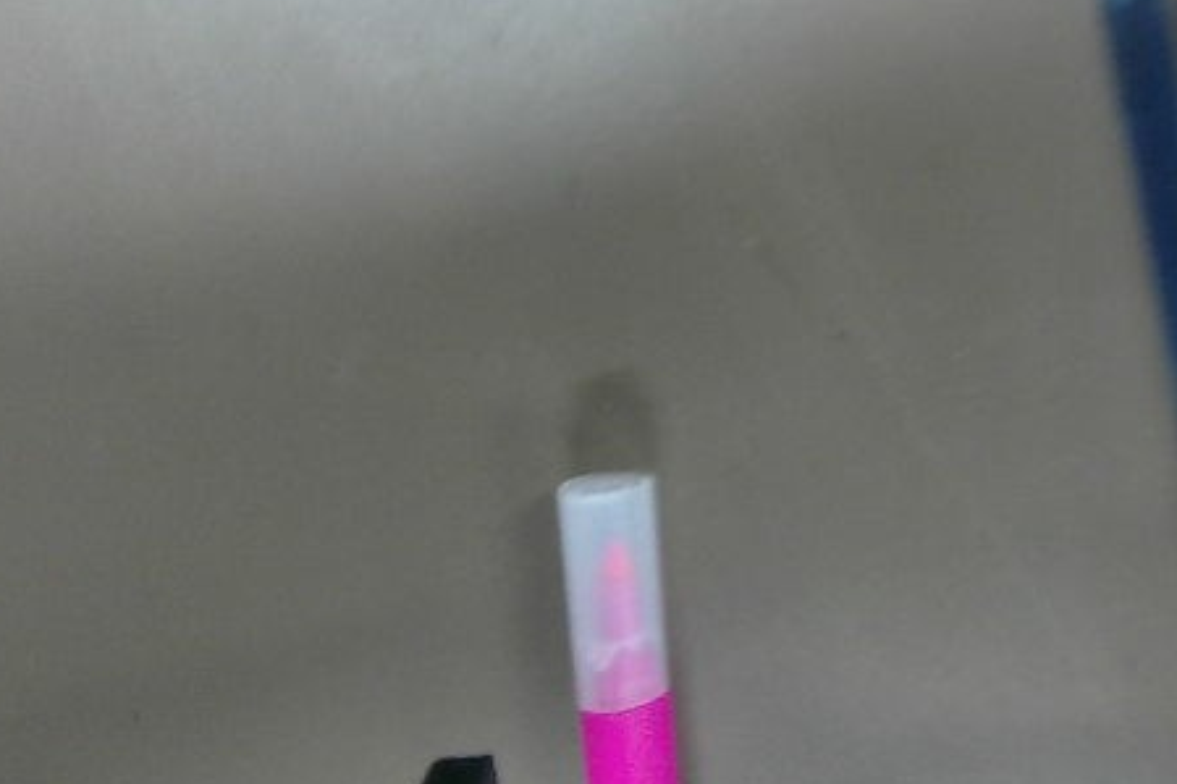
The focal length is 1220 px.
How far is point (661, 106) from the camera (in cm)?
19.4
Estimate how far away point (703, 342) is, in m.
0.199
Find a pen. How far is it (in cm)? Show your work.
Location: (633, 756)
Opposite edges: (581, 724), (675, 715)
Size in pixels = √((675 − 581)² + (724 − 715)²) = 94 px
True size ≈ 1.6 cm
Distance = focal length × true size ÷ size in pixels = 1220 × 1.6 ÷ 94 = 20.8 cm
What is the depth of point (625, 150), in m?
0.195
